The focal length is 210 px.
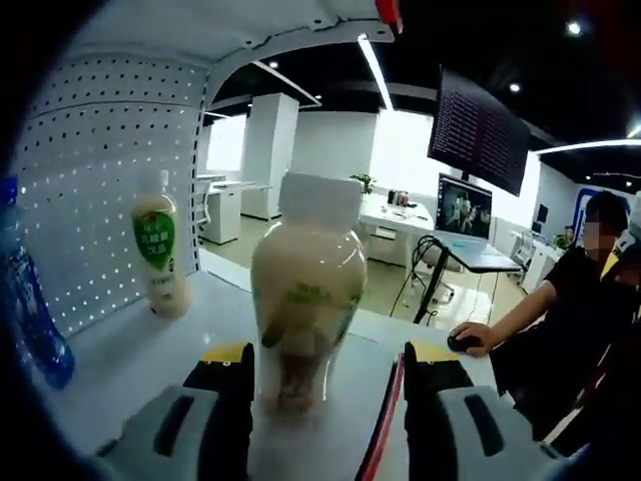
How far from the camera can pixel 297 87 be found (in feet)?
10.138

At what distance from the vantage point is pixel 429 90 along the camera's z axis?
2502 mm

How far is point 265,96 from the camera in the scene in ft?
10.728

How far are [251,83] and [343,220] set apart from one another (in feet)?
15.022

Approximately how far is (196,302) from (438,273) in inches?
37.87

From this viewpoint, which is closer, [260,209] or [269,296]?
[269,296]

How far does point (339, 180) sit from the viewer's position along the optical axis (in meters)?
0.088

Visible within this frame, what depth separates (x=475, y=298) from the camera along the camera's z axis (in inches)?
81.83

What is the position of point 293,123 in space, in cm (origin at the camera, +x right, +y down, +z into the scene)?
(-69.4, -248.1, 383.0)

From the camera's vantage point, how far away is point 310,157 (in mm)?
4469

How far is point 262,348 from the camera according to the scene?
110mm

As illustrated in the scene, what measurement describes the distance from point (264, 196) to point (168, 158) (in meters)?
3.698

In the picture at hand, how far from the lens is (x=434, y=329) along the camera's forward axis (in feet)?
1.587

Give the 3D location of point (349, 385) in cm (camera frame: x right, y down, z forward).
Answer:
(2.1, 13.5, 16.8)

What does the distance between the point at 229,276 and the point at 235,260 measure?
1.908 metres

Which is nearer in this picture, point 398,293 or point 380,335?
point 380,335

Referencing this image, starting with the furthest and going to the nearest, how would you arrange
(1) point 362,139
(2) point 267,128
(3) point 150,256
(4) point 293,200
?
(1) point 362,139 > (2) point 267,128 > (3) point 150,256 > (4) point 293,200

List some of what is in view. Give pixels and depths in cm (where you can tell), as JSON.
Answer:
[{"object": "seated person", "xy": [582, 301]}, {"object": "white counter shelf", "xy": [150, 351]}, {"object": "blue bottle", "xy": [25, 301]}, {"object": "cream-coloured drink bottle", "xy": [306, 291], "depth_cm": 8.7}]
